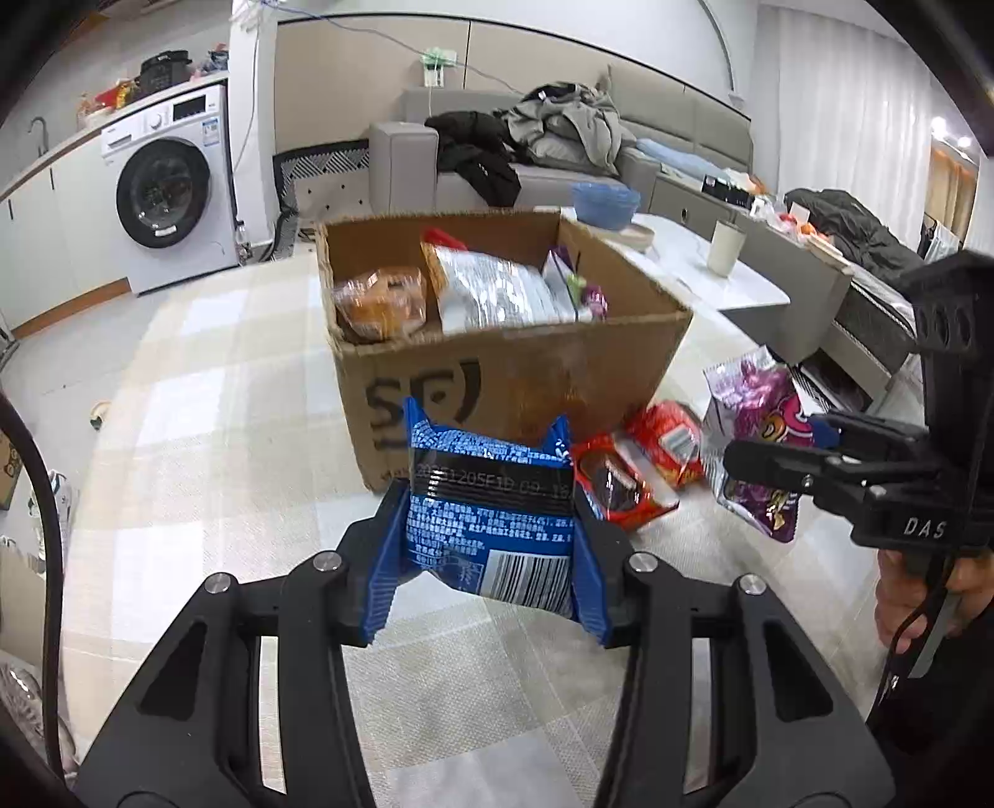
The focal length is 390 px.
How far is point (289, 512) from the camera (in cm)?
25.2
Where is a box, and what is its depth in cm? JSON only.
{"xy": [502, 383], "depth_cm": 24.3}
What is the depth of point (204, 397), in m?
0.323
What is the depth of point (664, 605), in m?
0.062
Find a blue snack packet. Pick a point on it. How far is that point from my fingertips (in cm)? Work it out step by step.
Where the fingertips would meet: pixel (486, 497), depth ≈ 13.1 cm
Blue snack packet: pixel (491, 506), depth ≈ 10.2 cm
Ahead = object depth − fingertip depth = 10.2 − 13.1 = -2.9 cm
Right of the fingertips ≈ 0.1 cm
Down from the fingertips ≈ -0.5 cm
Straight-line distance = √(ahead² + right² + down²) = √((-2.9)² + 0.1² + (-0.5)²) = 2.9 cm
